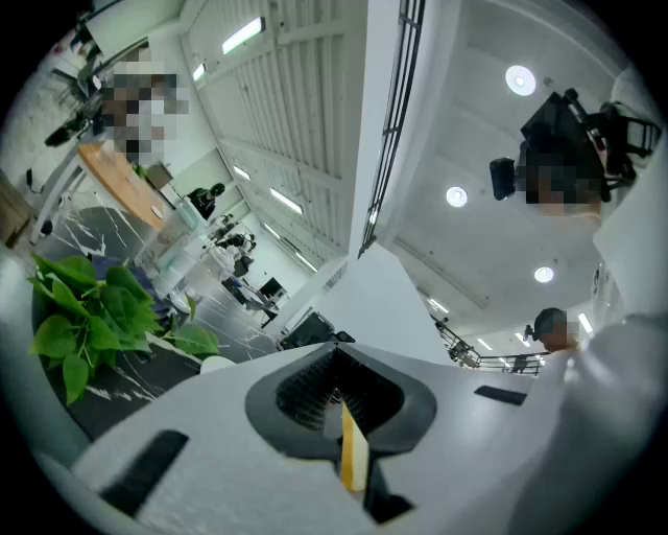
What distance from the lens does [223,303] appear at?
1.806 ft

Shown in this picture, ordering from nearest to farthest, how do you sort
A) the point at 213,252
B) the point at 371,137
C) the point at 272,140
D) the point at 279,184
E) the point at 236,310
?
1. the point at 213,252
2. the point at 236,310
3. the point at 371,137
4. the point at 272,140
5. the point at 279,184

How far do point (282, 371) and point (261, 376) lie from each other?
0.035ft

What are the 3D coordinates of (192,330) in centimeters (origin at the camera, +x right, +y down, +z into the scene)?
(-25.3, 11.4, 21.4)

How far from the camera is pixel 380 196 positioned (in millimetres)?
3132

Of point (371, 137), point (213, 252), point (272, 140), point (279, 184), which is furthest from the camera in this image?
point (279, 184)

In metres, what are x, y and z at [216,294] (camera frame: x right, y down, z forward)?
(-0.479, 0.111, 0.551)

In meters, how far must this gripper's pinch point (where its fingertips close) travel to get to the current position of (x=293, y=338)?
2.980

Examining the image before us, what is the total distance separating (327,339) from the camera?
260.4 cm

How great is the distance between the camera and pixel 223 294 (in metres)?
0.622

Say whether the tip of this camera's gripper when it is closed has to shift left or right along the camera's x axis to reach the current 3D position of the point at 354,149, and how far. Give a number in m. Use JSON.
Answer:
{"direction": "right", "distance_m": 0.215}

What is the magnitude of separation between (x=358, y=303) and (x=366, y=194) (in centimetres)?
242.8

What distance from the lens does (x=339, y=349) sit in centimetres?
9.7

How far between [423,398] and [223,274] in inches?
16.00

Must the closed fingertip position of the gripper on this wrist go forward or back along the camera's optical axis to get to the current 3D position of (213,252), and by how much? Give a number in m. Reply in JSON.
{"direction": "forward", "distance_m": 0.202}

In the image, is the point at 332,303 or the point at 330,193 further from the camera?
the point at 332,303

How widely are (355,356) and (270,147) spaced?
13.229 ft

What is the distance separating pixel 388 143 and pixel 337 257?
247.6 cm

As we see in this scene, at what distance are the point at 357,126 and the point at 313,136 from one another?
100.5cm

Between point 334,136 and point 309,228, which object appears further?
point 309,228

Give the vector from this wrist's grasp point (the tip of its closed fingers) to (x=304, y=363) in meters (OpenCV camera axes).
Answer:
(-0.025, -0.001, -0.032)

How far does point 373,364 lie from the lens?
75 millimetres

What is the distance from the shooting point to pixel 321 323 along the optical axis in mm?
2856

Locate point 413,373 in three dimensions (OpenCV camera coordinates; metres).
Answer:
(0.038, 0.051, 0.063)

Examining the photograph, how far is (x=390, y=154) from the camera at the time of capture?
2.294 meters

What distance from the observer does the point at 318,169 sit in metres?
2.444
